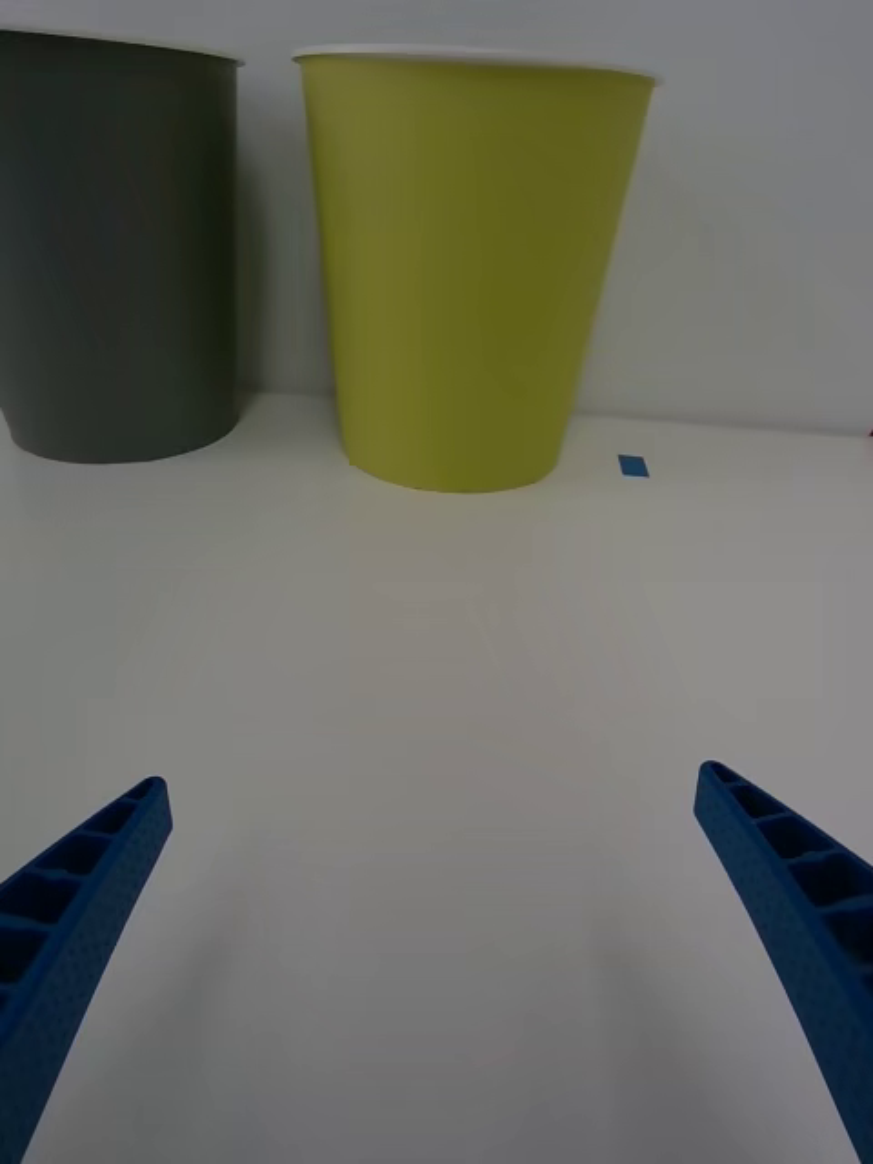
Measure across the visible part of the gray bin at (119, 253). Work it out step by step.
True span ≈ 22.8 cm
Edge pixels: (120, 42), (120, 462)
Span in pixels = 462 − 42 = 420 px
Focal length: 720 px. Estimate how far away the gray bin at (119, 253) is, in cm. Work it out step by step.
Distance from the camera = focal length × true span / span in pixels = 720 × 22.8 / 420 = 39.1 cm
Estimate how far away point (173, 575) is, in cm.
35.9
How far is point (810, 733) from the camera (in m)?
0.287
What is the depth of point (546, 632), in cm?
33.7
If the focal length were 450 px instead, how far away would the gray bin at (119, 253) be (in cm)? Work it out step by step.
Distance from the camera = focal length × true span / span in pixels = 450 × 22.8 / 420 = 24.4 cm
